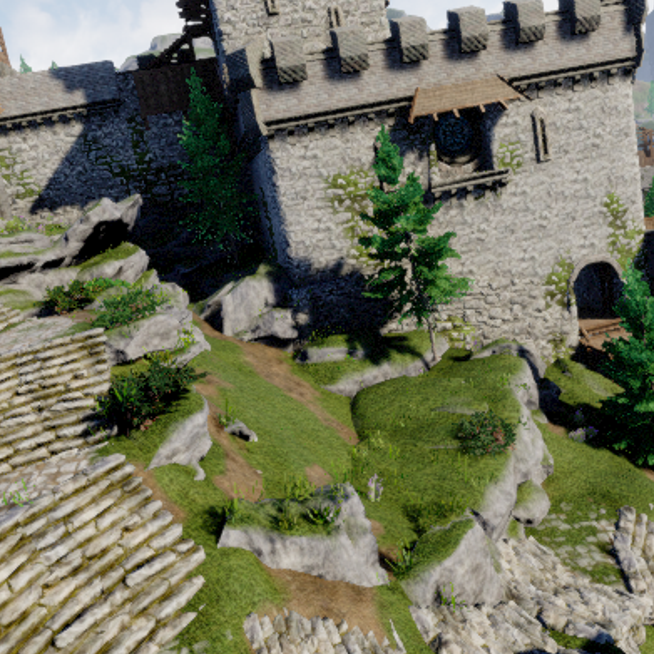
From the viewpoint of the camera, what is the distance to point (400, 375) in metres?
24.6

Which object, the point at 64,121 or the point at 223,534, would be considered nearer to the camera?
the point at 223,534

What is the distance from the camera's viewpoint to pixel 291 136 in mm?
24618

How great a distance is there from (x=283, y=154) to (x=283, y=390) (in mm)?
11206

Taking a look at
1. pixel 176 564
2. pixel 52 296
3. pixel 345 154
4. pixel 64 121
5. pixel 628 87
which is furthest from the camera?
pixel 64 121

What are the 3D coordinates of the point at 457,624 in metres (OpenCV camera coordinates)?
(2.67, 6.05, 12.30)

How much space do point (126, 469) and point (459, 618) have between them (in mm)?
7787

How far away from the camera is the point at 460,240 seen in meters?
27.7

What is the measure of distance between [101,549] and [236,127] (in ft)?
96.3

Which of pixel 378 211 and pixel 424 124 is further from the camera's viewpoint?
pixel 424 124

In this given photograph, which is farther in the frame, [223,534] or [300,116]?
[300,116]

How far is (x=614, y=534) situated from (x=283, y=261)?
17.1 meters

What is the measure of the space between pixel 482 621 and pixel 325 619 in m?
4.08

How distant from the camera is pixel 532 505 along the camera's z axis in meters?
19.4

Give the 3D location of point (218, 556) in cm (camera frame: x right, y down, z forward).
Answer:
(-206, 416, 1060)

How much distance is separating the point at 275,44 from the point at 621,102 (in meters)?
18.5

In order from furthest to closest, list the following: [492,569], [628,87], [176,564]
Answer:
[628,87] → [492,569] → [176,564]

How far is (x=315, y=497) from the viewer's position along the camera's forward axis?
41.7ft

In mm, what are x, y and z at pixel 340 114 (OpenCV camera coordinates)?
(630, -10302, 24598)

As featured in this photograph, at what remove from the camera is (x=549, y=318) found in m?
29.5

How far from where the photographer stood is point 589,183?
28.3 m

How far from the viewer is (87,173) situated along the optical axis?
115ft

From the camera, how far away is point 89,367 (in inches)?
554
